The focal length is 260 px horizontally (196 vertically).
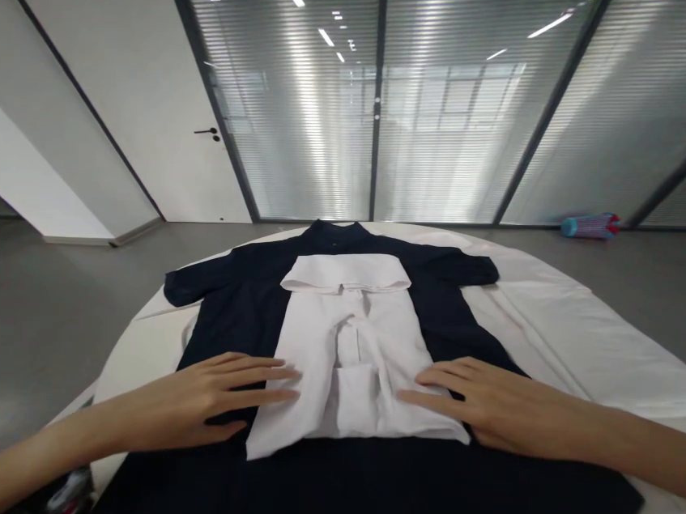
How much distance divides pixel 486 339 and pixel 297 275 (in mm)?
328

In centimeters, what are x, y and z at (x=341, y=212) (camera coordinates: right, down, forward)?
(-3.4, -132.4, 571.9)

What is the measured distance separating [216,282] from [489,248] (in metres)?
0.606

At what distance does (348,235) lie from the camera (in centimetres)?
65.6

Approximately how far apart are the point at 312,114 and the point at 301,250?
385.7 cm

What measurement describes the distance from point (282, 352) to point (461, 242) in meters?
0.500

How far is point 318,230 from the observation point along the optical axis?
2.217 feet

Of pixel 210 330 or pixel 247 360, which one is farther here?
pixel 210 330

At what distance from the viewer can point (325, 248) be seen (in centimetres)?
60.9

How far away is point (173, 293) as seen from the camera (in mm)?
496

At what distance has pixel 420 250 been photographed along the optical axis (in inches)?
23.07

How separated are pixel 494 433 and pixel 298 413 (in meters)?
0.178

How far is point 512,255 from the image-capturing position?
0.568m

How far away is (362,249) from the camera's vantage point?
0.603 meters

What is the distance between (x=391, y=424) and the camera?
25.5 centimetres

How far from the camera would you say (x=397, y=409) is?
264 millimetres

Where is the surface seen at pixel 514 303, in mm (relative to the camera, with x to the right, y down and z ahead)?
(269, 96, 397)

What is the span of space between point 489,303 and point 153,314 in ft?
1.892

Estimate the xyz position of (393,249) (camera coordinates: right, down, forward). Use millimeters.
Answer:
(118, -24, 597)
